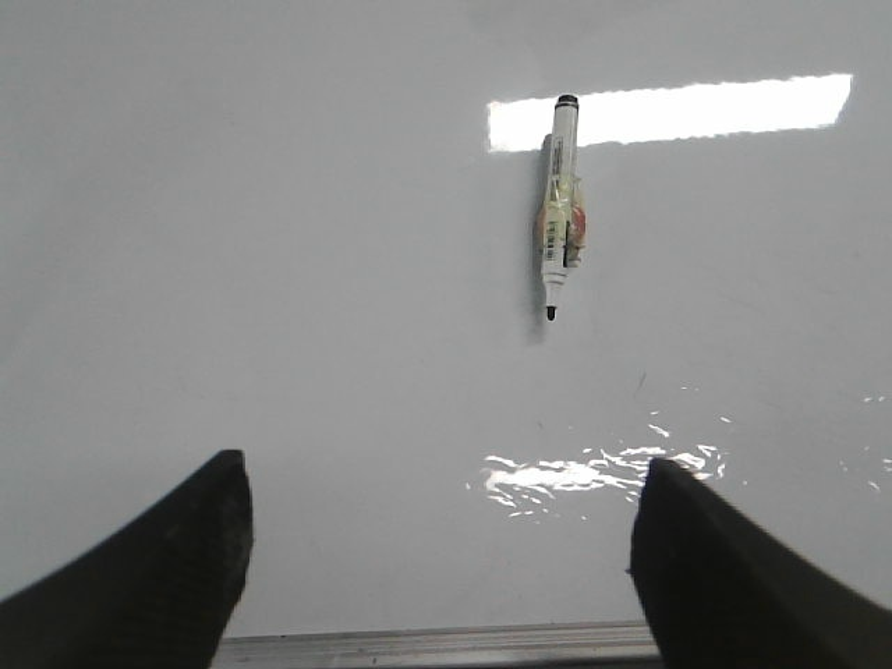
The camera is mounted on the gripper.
required lateral move for the marker:
Right.
the marker ahead of fingertips along the approach axis:
29.4 centimetres.
